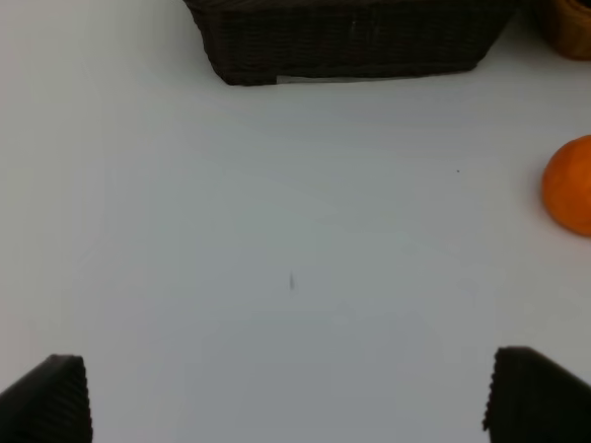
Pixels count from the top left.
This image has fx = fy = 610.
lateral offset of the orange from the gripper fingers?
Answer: Right by 0.211 m
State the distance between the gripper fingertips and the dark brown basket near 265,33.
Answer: Approximately 0.405 m
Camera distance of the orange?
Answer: Approximately 0.447 m
